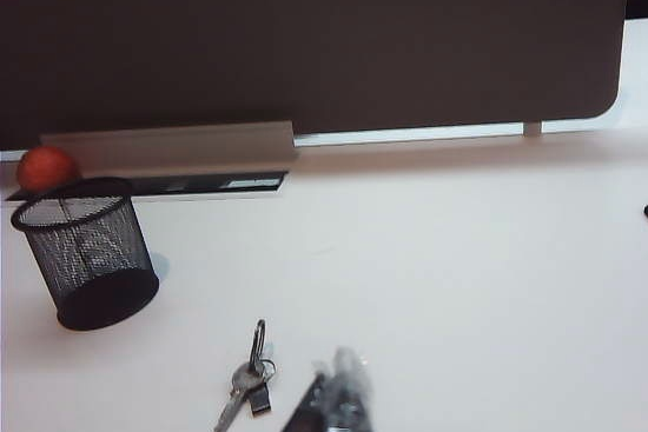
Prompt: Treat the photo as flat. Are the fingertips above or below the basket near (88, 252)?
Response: below

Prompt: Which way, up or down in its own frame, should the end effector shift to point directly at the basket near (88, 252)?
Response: down

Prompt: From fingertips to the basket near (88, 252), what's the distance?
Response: ~0.401 m

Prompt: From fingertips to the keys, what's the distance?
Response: ~0.306 m

